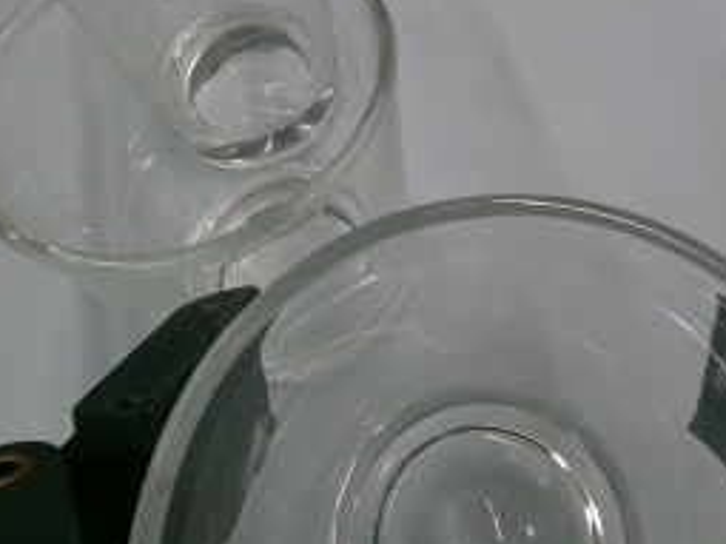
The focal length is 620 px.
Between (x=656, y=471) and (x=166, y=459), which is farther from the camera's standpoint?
(x=656, y=471)

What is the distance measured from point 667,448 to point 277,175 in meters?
0.134

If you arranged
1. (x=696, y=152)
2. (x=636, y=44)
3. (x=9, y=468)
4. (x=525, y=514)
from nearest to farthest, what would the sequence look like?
(x=9, y=468) → (x=525, y=514) → (x=696, y=152) → (x=636, y=44)

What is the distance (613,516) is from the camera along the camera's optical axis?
11.7 cm

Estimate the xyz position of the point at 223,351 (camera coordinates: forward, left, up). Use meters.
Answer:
(0.080, 0.017, -0.010)

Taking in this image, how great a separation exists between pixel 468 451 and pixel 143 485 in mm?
75

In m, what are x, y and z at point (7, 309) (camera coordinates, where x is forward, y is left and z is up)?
(0.197, 0.105, -0.011)

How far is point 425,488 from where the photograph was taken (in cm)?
12.4

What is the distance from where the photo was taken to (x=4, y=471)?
6.8 centimetres

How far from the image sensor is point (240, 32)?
206mm

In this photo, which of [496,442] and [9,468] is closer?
[9,468]

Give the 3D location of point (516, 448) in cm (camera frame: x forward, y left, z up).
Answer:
(12.6, -3.2, -3.7)

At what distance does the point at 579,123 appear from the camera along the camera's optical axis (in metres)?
0.190

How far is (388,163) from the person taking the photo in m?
0.196

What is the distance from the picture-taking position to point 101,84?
0.744ft

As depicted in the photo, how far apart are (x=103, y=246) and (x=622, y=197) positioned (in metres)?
0.157

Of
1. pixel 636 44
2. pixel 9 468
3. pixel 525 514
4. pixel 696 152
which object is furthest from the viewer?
pixel 636 44

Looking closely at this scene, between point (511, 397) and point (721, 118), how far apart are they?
0.121 meters

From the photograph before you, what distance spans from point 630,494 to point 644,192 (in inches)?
3.69

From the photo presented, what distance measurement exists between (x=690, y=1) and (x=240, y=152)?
0.161m

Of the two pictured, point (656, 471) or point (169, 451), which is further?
point (656, 471)

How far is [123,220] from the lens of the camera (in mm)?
201

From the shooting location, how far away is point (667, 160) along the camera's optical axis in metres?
0.179
